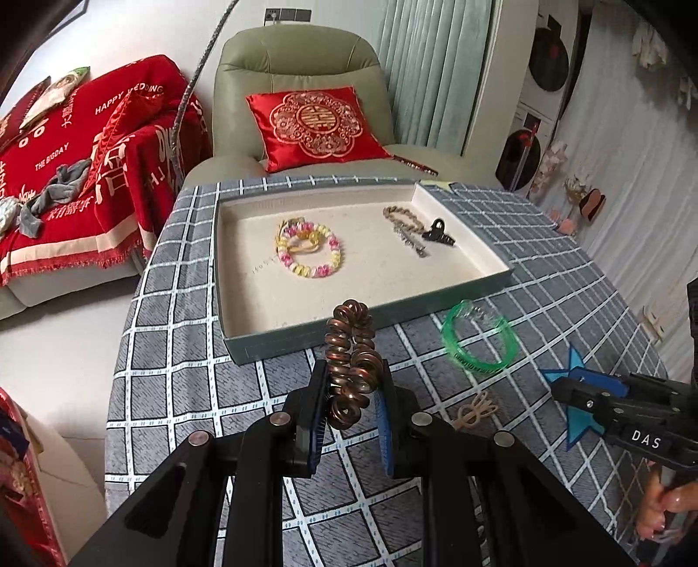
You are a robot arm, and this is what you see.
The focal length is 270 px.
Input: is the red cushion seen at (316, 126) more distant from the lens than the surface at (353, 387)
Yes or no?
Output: yes
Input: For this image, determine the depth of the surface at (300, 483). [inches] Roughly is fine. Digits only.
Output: 5
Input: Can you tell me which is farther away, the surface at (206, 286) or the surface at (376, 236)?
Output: surface at (376, 236)
